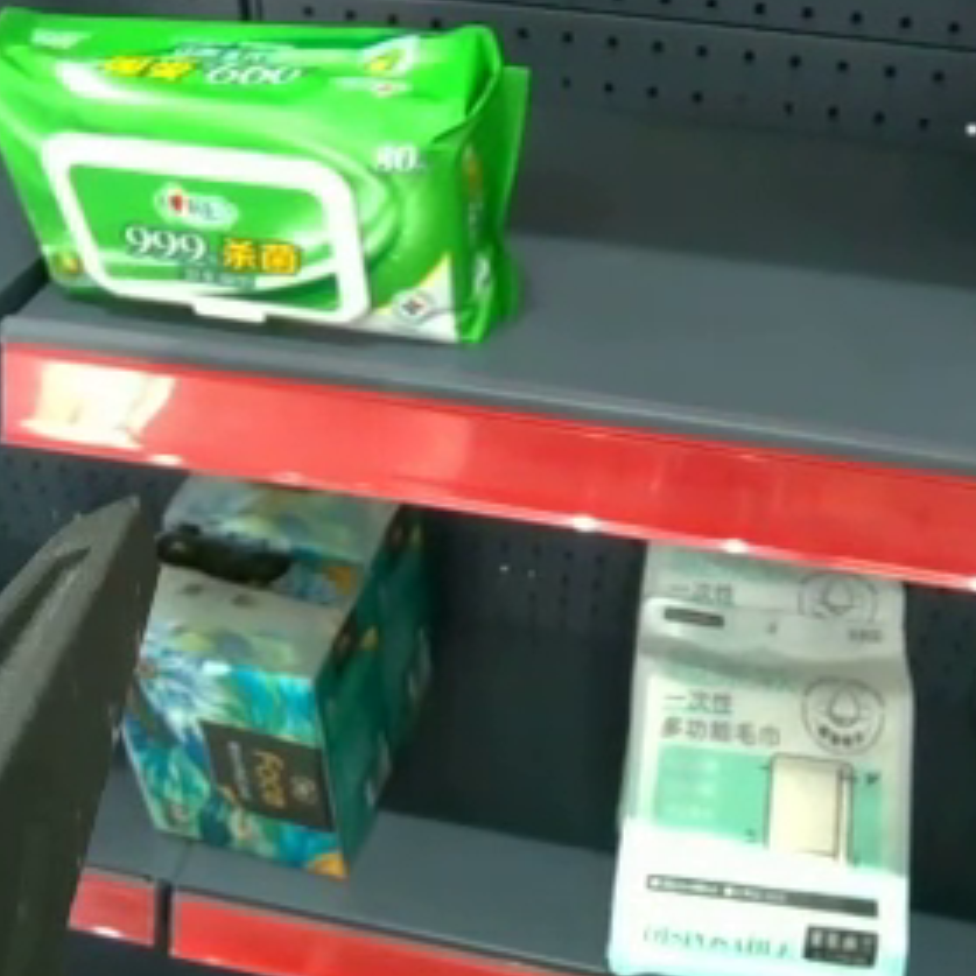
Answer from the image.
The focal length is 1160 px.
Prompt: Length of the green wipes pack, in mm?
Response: About 177 mm.

